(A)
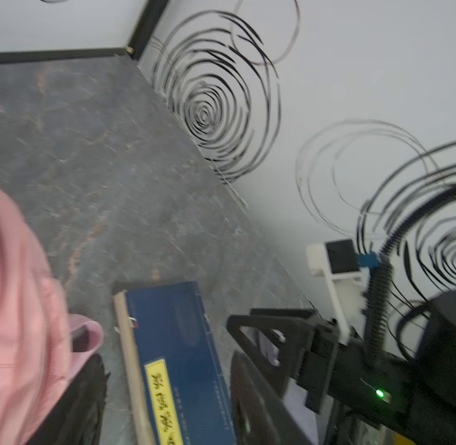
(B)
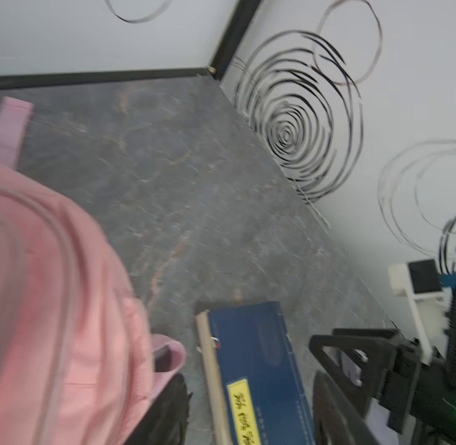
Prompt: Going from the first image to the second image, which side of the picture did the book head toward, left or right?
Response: Right

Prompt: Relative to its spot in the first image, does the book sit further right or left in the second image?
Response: Right

